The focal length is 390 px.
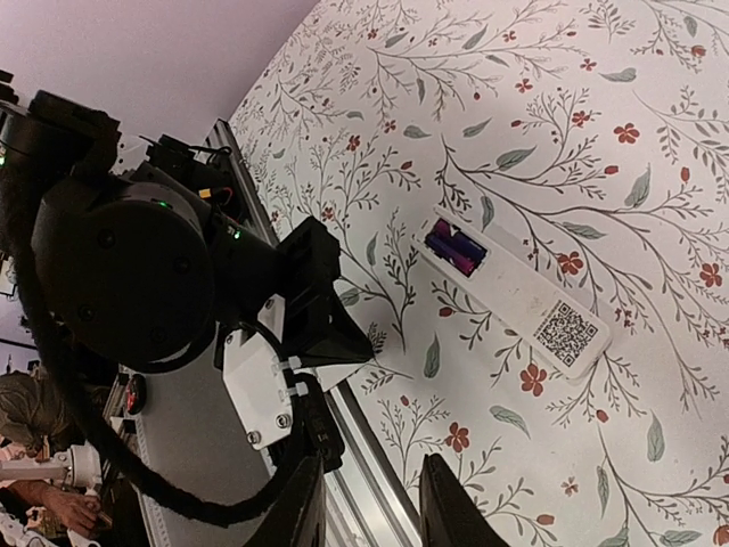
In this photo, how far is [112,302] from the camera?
110mm

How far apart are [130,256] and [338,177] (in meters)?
0.288

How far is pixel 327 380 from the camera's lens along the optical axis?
0.322m

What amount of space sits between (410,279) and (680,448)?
21.7 cm

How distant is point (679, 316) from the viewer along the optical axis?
16.3 cm

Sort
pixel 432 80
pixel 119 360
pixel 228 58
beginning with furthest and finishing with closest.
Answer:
1. pixel 228 58
2. pixel 432 80
3. pixel 119 360

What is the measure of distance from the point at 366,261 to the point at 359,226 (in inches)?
1.41

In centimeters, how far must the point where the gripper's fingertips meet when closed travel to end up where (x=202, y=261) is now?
8.4

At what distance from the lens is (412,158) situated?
319 millimetres

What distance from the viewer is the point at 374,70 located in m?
0.389

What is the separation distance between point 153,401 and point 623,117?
725 mm

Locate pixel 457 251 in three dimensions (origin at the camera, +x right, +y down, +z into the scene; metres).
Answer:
(0.059, -0.013, 0.249)

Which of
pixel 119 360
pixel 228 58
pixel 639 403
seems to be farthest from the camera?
pixel 228 58

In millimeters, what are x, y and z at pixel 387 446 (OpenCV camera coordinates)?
(16, 128, 266)

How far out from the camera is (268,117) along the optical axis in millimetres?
525

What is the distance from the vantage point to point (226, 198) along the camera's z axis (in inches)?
20.11

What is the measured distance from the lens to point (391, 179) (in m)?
0.330

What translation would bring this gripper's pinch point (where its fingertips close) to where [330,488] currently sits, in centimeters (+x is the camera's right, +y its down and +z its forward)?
(-3.1, 12.7, 19.5)

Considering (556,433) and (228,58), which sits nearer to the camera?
(556,433)

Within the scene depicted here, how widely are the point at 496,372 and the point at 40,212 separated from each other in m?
0.244

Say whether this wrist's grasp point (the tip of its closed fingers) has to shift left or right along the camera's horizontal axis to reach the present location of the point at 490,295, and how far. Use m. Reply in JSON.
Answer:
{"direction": "right", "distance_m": 0.073}

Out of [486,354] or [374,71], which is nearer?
[486,354]

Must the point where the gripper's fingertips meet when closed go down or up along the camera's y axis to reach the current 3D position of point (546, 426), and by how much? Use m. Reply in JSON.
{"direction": "down", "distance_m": 0.038}

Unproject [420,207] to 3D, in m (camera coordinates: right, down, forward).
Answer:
(0.043, -0.050, 0.301)

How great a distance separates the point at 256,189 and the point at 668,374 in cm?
47.3

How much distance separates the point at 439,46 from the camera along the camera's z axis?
0.333m
